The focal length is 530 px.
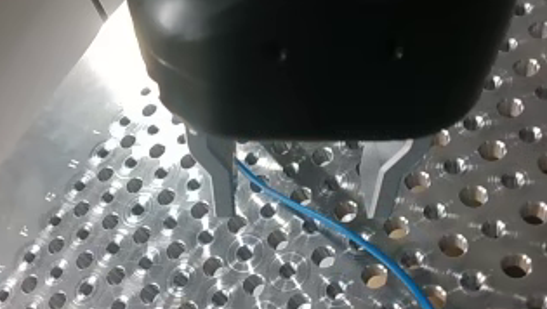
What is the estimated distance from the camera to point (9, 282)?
23.6cm

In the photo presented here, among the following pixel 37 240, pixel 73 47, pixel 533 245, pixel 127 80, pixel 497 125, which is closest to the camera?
pixel 533 245

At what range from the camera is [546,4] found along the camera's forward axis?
22.3 centimetres

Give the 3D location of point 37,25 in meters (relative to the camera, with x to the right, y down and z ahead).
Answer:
(-0.753, -0.411, 1.702)

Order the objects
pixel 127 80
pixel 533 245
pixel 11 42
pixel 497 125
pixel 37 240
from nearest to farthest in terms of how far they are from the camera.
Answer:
pixel 533 245 < pixel 497 125 < pixel 37 240 < pixel 127 80 < pixel 11 42

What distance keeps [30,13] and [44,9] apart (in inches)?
2.29

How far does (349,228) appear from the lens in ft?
0.64

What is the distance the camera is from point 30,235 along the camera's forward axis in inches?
9.76

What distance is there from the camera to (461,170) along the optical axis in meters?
0.19

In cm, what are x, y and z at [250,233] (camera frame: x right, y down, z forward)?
(-0.9, 3.2, 20.9)

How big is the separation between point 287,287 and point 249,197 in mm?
44

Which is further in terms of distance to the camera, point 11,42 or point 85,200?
point 11,42

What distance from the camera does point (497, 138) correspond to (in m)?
0.20

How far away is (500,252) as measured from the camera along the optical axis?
6.81 inches

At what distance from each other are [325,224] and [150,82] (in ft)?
0.43

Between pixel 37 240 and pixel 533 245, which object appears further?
pixel 37 240

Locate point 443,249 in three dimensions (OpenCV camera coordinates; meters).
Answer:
(0.058, 0.032, 0.180)

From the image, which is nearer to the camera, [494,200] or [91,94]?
[494,200]

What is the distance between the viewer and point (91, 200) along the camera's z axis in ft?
0.81

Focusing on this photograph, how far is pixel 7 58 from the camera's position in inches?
65.26

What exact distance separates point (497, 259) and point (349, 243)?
0.161 ft

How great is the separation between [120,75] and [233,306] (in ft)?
0.51

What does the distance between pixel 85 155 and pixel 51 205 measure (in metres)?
0.03
